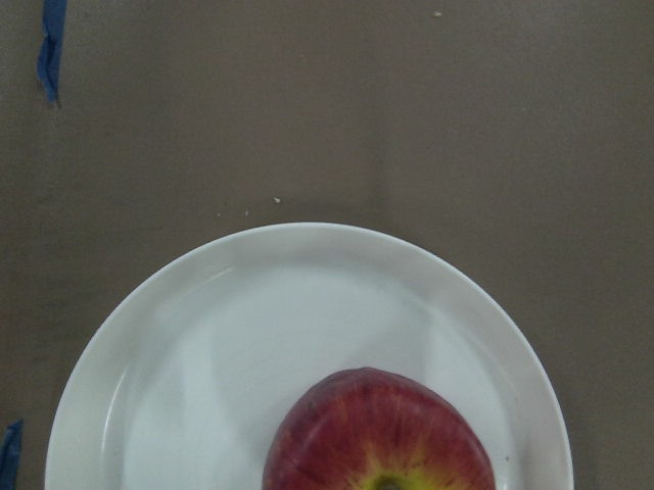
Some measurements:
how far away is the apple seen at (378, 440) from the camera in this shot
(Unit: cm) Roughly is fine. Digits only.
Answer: 13
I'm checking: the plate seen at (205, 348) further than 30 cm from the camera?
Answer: No
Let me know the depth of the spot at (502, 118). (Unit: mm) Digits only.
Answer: 192
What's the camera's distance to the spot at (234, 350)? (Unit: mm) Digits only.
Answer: 182
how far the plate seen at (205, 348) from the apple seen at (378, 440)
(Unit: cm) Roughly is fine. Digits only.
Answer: 8
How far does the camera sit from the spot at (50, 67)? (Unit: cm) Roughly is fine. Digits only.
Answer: 20
